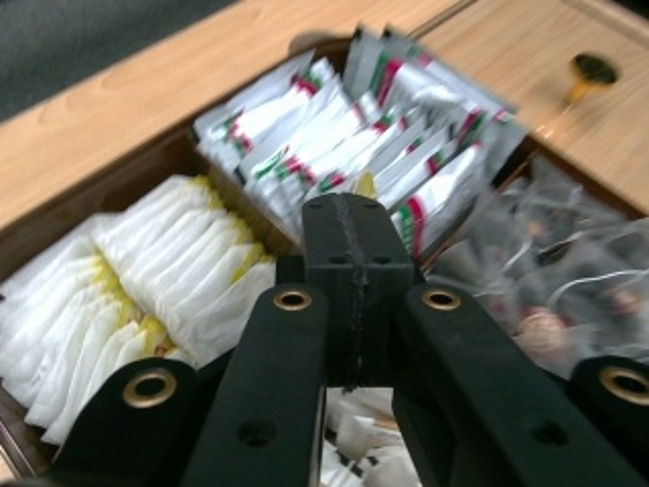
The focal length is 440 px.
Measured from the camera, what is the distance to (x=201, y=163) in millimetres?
217

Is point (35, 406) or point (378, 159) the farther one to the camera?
point (378, 159)

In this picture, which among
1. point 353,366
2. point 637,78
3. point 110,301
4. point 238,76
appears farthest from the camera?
point 637,78

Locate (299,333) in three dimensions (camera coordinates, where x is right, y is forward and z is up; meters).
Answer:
(-0.004, 0.070, -0.014)

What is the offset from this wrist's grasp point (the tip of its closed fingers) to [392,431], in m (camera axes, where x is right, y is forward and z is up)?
(0.019, 0.049, -0.062)

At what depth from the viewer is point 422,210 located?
189mm

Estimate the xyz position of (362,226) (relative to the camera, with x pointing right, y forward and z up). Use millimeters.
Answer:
(9, 113, 4)

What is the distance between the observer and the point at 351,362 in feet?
0.304

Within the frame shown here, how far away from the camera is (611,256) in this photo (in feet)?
0.631

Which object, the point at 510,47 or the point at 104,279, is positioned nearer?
the point at 104,279

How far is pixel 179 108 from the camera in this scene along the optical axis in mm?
295

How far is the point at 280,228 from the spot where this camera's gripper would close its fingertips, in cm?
9.3

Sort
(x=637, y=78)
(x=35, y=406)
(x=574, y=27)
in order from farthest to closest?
(x=574, y=27) → (x=637, y=78) → (x=35, y=406)

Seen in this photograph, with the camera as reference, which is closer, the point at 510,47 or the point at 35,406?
the point at 35,406

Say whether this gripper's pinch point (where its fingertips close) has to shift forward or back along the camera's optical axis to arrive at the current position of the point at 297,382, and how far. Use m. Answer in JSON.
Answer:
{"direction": "back", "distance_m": 0.053}

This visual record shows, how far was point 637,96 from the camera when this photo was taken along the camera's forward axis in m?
0.349

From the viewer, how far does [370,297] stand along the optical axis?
90 mm

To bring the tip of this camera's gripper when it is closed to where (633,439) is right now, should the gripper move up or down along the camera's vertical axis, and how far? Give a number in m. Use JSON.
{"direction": "down", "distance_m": 0.017}

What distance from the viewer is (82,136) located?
0.275 metres

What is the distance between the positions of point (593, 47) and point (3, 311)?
452 mm

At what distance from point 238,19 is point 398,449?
1.089ft

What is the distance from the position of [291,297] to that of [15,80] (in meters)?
1.554

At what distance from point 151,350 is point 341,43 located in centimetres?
19.3

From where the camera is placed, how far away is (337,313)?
0.091 meters

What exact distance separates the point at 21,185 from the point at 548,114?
358 mm

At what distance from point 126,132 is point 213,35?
0.114 m

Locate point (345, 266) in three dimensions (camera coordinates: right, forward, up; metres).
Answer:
(0.004, 0.089, -0.005)
